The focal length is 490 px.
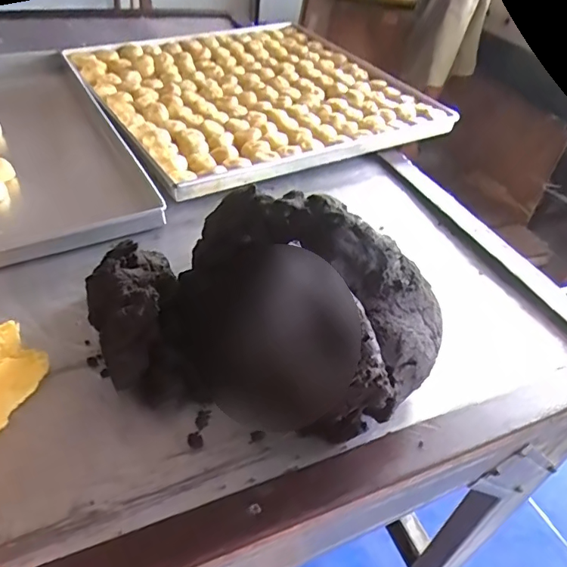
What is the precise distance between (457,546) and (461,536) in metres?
0.03

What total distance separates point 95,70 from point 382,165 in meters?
0.51

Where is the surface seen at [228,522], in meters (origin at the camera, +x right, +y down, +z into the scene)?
(-0.038, 0.165, 0.342)

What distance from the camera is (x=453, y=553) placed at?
0.73 meters

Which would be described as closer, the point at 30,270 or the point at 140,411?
the point at 140,411

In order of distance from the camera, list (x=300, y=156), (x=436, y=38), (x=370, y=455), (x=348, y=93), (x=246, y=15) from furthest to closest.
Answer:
1. (x=246, y=15)
2. (x=436, y=38)
3. (x=348, y=93)
4. (x=300, y=156)
5. (x=370, y=455)

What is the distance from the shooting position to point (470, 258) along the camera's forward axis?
2.007ft

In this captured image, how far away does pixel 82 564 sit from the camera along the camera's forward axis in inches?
12.42

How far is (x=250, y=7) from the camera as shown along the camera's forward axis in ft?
7.93

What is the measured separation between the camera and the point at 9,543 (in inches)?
12.82

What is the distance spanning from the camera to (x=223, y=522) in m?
0.34

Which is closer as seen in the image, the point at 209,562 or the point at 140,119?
the point at 209,562

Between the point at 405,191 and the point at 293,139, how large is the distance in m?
0.18

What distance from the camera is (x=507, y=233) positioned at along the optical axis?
1.95 m

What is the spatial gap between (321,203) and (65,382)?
275mm

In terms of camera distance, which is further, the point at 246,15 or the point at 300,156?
the point at 246,15

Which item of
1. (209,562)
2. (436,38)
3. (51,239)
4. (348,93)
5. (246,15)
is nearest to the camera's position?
(209,562)

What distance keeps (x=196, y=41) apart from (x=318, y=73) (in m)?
0.26

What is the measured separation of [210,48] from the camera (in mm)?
957

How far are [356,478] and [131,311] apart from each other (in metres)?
0.22

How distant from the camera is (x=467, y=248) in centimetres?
62.2

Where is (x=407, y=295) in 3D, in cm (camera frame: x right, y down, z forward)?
(10.4, 1.0, 41.3)

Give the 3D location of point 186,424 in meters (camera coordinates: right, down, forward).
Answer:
(-0.079, 0.115, 0.401)
